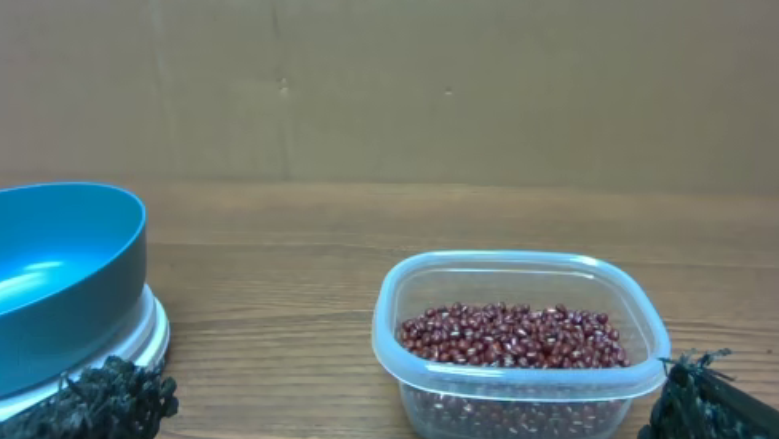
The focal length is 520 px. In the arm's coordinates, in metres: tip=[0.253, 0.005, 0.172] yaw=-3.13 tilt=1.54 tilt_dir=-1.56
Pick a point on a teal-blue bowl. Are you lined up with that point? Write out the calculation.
Teal-blue bowl: at (24, 254)
Going straight down, the gripper lands: below the picture
Offset right in the picture: about -0.281 m
Offset up in the picture: about 0.242 m
Picture right, in the arm's axes = (cos(yaw), sin(yaw)) = (cos(-3.13), sin(-3.13)) = (-1.000, -0.012)
Picture up, in the arm's axes = (-sin(yaw), cos(yaw)) = (0.012, -1.000)
Move = offset right * picture right + offset up * picture up = -0.281 * (-1.000, -0.012) + 0.242 * (0.012, -1.000) = (0.284, -0.239) m
Goal = tip + move = (0.253, 0.005) + (0.284, -0.239) = (0.537, -0.234) m
Distance to move = sqrt(0.284^2 + (-0.239)^2) = 0.371 m
Lined up (within 0.02 m)? 0.371 >= 0.02, so no
